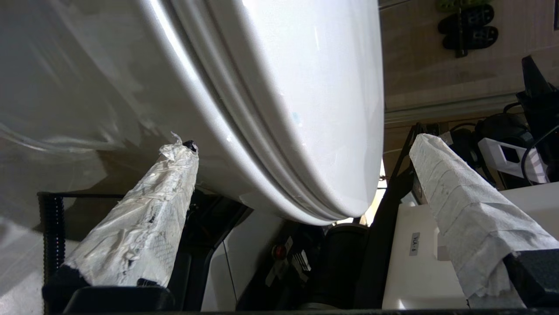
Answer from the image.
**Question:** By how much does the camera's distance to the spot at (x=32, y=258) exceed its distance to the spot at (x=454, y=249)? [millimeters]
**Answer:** 320 mm.

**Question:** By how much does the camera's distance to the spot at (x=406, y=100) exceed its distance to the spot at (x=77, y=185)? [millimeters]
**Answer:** 811 mm.

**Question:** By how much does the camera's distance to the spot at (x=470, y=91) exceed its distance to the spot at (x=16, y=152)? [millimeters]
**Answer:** 737 mm.

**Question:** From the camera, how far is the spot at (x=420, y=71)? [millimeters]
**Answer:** 1576 mm.

